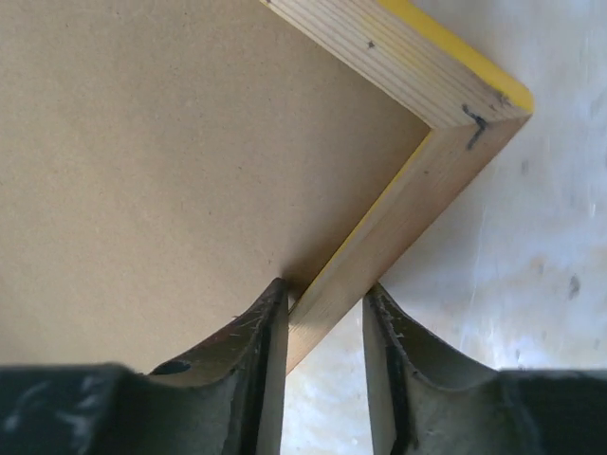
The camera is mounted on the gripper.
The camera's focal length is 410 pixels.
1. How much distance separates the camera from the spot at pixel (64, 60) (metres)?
0.153
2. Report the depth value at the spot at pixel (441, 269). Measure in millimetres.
131
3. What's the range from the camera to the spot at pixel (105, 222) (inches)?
7.6
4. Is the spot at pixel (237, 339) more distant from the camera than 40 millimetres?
Yes
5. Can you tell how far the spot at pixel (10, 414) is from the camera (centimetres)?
3.3
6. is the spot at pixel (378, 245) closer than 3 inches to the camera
No
